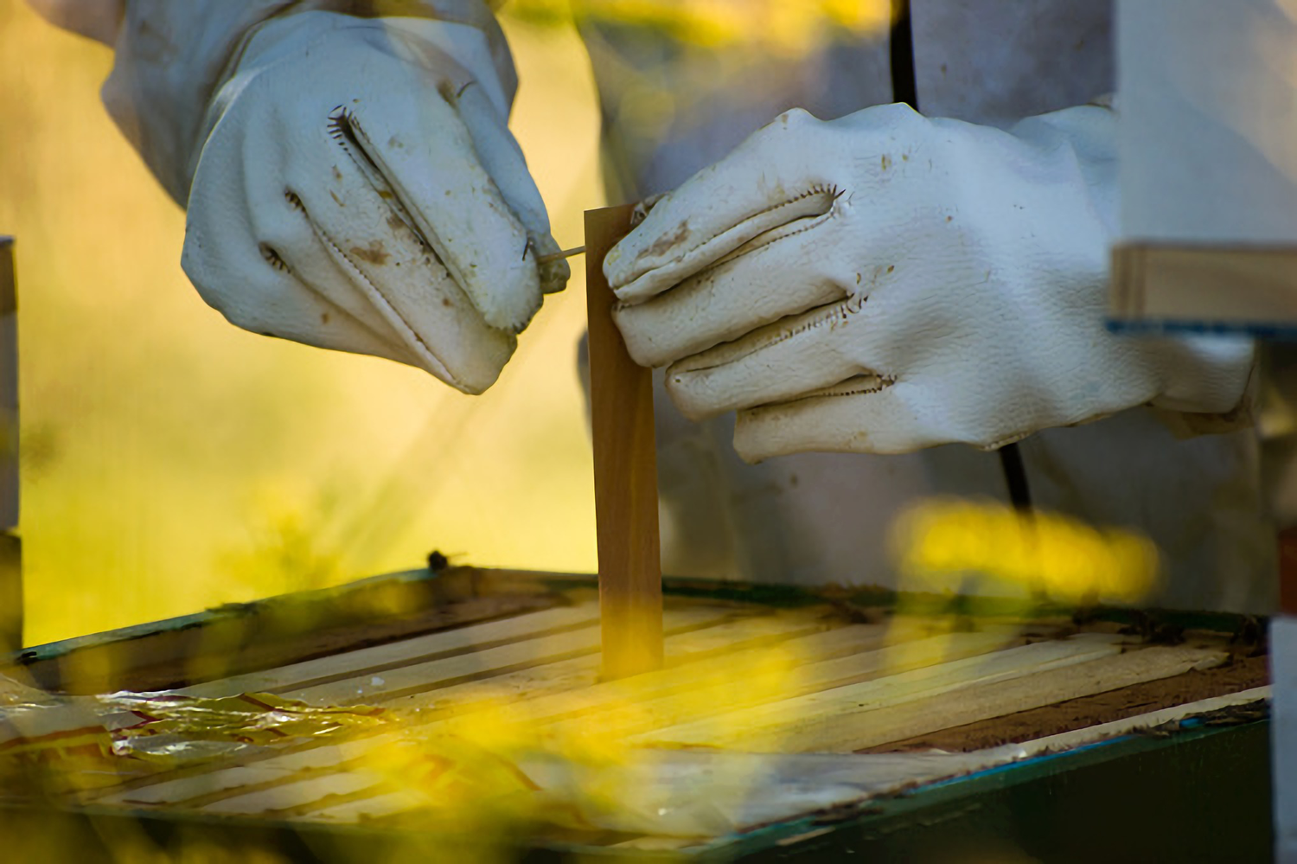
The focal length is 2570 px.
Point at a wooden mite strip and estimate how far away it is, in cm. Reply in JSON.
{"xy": [620, 470], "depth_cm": 83.1}
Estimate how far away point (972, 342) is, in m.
0.752
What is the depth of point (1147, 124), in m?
0.520
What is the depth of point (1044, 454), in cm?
98.1
